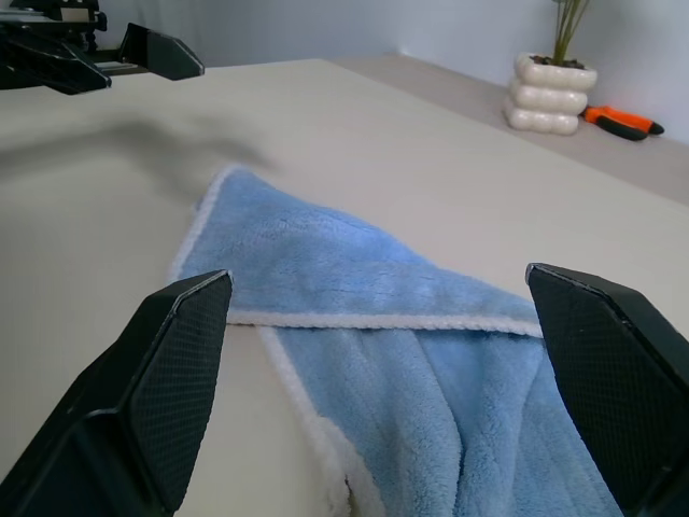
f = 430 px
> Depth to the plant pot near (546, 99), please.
The plant pot near (546, 99) sits about 523 millimetres away.
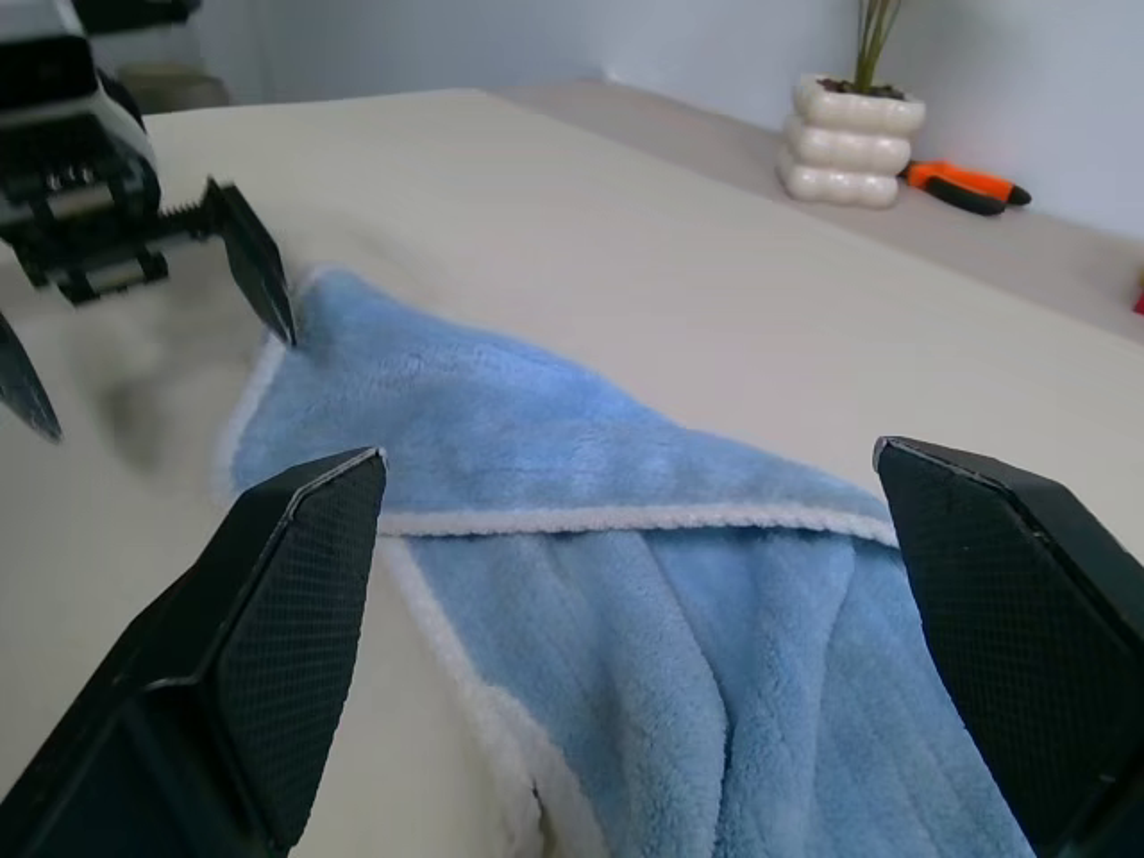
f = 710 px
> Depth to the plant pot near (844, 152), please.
The plant pot near (844, 152) sits about 535 millimetres away.
